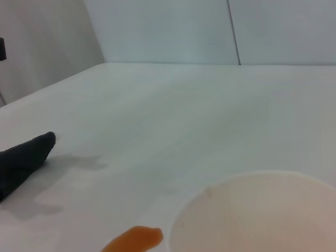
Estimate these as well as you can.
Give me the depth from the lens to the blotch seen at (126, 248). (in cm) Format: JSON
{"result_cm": 27.9}
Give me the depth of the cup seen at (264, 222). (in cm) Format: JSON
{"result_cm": 26.2}
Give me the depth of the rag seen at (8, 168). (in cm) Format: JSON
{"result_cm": 41.3}
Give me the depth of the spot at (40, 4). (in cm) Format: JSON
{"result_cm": 126.0}
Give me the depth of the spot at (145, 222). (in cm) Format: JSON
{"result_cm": 30.2}
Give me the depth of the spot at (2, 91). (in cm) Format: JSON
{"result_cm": 186.6}
